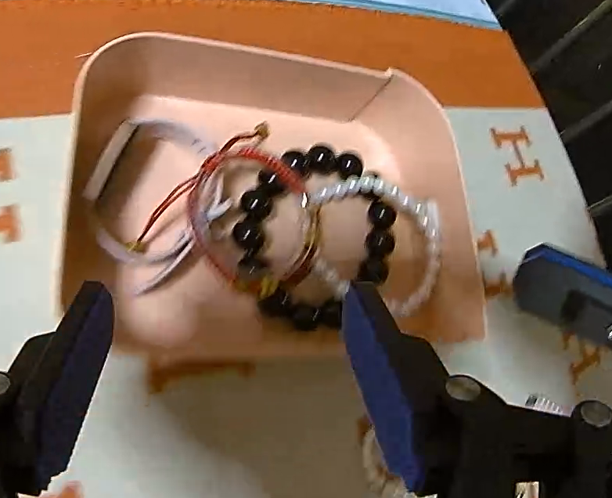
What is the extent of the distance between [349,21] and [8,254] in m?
0.249

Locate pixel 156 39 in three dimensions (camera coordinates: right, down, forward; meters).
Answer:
(-0.060, -0.086, 0.178)

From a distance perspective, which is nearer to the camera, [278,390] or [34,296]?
[34,296]

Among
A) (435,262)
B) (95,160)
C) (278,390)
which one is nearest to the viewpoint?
(95,160)

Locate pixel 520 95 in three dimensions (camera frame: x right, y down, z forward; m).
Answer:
(0.183, -0.118, 0.358)

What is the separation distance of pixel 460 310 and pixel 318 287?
0.069 m

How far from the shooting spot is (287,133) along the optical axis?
0.804 ft

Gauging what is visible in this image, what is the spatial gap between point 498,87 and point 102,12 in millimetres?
294

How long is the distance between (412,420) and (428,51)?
30.3 centimetres

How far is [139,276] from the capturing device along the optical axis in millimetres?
193

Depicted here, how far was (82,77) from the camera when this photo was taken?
0.158m

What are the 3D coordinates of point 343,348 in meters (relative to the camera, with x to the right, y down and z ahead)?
(0.019, 0.047, 0.225)

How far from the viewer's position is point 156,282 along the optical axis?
0.192 metres

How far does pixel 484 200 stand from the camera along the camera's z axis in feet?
0.984

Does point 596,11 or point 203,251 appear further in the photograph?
point 596,11

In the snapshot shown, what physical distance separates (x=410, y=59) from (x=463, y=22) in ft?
0.324

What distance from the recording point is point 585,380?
1.004ft

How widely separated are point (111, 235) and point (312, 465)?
137 mm

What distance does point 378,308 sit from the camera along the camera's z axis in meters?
0.110

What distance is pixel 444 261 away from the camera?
0.233 m

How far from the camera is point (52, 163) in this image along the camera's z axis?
0.621 feet

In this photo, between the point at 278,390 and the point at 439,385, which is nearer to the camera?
the point at 439,385

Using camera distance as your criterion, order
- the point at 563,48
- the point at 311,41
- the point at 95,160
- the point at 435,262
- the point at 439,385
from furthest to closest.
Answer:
the point at 563,48
the point at 311,41
the point at 435,262
the point at 95,160
the point at 439,385
